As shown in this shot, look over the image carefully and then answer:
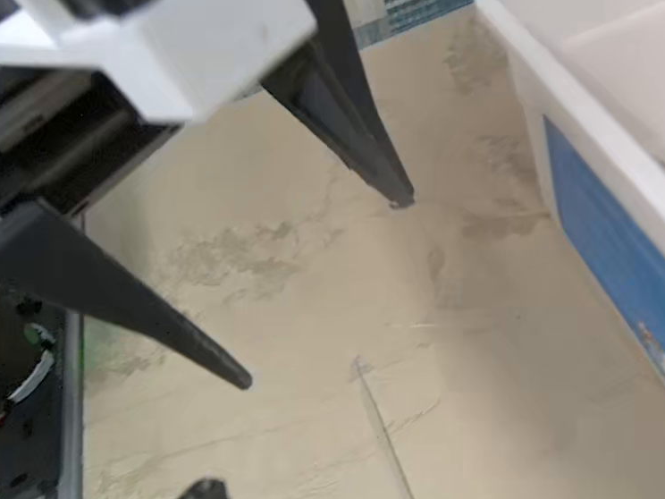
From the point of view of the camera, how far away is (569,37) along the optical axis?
1.219 feet

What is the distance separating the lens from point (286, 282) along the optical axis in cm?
49.0

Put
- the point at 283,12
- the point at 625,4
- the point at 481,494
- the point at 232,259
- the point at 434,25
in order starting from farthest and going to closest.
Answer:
the point at 434,25, the point at 232,259, the point at 625,4, the point at 481,494, the point at 283,12

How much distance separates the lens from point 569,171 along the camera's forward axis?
34.8 cm

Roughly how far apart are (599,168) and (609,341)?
15.8 cm

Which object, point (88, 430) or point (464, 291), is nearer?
point (464, 291)

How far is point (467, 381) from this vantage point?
0.381m

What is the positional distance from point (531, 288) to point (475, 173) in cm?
12.6

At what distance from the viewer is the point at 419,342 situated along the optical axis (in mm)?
414

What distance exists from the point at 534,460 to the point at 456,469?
44mm

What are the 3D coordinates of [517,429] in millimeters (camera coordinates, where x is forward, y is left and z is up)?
(351, -109, -99)

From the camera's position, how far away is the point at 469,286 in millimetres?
427

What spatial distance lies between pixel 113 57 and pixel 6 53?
5.9cm

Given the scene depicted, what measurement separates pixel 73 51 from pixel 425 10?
704 millimetres

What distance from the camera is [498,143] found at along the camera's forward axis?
1.680 feet

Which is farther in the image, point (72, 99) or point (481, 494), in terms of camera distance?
point (481, 494)

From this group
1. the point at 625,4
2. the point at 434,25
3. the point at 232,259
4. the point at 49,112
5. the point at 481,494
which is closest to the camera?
the point at 49,112

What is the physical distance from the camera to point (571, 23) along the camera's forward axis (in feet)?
1.205

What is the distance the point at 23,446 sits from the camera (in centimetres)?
46.2

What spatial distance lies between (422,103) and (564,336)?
0.288 metres

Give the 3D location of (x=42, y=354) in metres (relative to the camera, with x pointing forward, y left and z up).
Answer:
(0.501, 0.194, -0.065)

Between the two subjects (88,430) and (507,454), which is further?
(88,430)

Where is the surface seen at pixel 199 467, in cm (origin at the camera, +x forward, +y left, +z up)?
(41.6, 7.3, -12.1)
